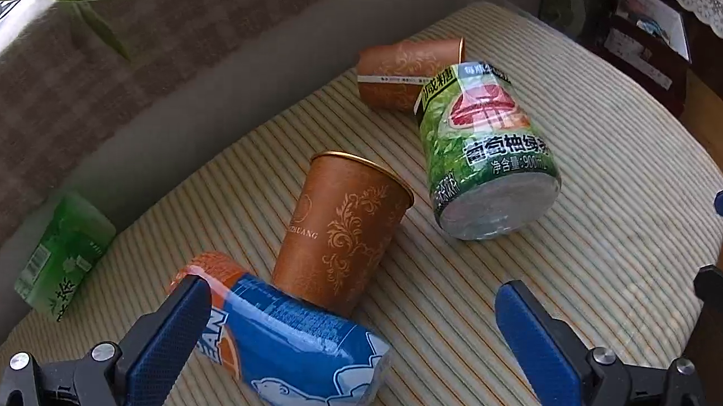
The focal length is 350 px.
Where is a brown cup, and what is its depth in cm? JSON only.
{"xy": [353, 204], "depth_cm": 19.0}
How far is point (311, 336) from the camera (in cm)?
15.7
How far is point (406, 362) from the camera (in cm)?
19.6
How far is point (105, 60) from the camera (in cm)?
20.6
